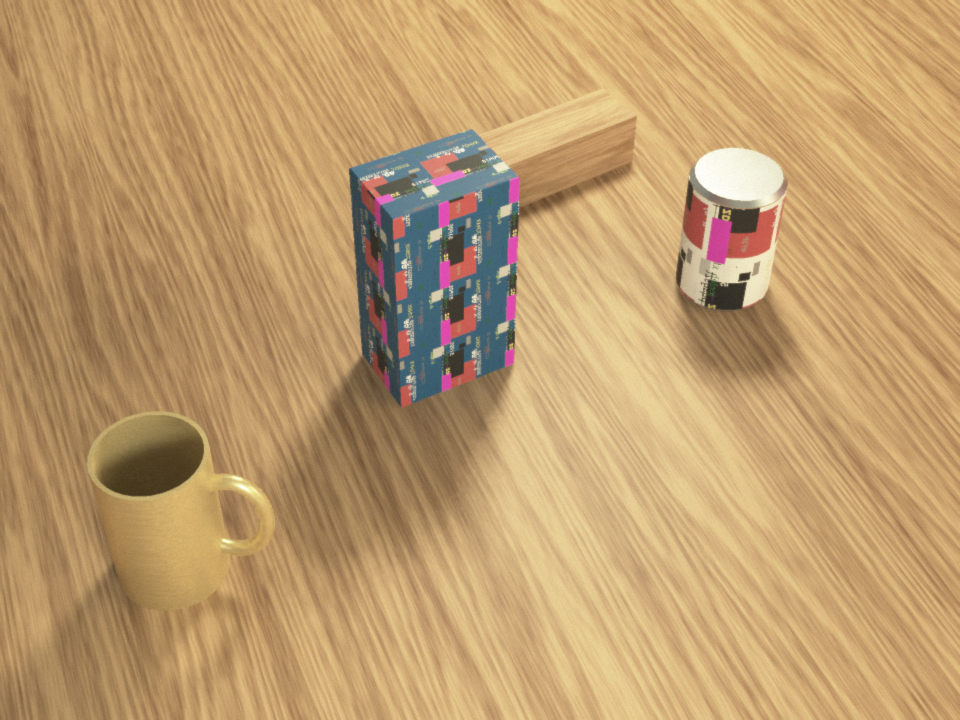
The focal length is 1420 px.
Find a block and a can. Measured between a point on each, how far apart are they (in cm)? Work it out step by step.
Block: pixel (566, 144), depth ≈ 120.6 cm
Can: pixel (730, 228), depth ≈ 106.4 cm
Offset across the image ≈ 14.2 cm
Depth offset = 120.6 - 106.4 = 14.2 cm
Total distance = √(offset across the image² + depth offset²) = √(14.2² + 14.2²) = 20.1 cm
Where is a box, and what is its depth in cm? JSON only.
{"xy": [436, 264], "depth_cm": 97.1}
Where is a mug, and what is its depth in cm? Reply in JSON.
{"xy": [172, 526], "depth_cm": 86.2}
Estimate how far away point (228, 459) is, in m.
1.010
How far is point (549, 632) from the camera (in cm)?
90.5
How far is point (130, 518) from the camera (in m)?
0.853
